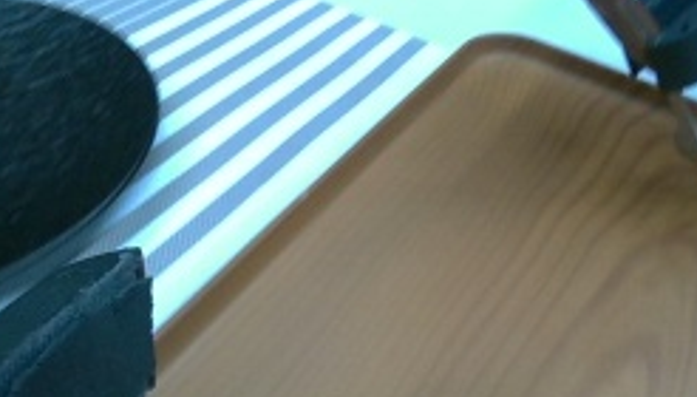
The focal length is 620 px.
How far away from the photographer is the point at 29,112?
29.0 centimetres

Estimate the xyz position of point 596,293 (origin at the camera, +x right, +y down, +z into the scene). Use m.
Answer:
(0.099, 0.038, 0.239)

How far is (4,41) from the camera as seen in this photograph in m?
0.318

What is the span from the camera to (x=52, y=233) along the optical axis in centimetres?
22.3

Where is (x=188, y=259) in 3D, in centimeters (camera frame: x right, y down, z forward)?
(-6.2, 2.4, 24.4)

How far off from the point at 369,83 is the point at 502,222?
0.394 ft

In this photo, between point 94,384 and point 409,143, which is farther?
point 409,143

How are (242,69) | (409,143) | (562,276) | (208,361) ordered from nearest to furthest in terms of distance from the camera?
(208,361), (562,276), (409,143), (242,69)

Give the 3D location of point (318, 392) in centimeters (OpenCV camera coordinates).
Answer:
(-1.0, 6.5, 20.3)

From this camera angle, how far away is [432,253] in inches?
9.82

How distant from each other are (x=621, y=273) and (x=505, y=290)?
53mm

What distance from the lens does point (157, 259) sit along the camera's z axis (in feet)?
0.800

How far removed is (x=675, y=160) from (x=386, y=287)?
175mm

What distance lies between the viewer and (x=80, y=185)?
0.816ft

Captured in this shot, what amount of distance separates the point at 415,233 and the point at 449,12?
207mm

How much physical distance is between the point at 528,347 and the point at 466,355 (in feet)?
0.080

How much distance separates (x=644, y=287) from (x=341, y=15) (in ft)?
0.809

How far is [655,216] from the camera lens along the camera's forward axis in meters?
0.274

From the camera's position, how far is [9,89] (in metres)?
0.300

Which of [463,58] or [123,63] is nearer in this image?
[123,63]

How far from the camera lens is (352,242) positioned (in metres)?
0.251

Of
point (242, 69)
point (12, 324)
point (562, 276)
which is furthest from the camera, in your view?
point (242, 69)

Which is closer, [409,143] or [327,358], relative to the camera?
[327,358]
